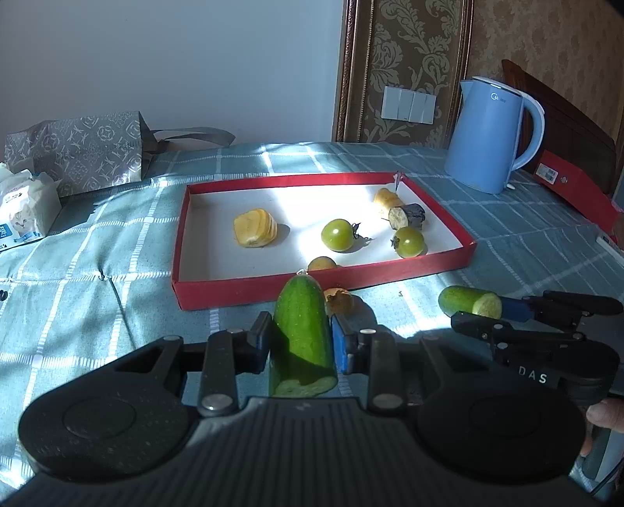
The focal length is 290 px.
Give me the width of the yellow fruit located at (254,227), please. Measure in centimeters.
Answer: 4.5 cm
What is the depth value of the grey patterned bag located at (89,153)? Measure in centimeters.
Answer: 36.2 cm
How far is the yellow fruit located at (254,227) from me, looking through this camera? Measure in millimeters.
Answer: 295 mm
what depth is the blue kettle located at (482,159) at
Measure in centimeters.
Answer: 48.1 cm
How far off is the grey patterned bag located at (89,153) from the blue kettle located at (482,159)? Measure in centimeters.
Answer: 71.6 cm
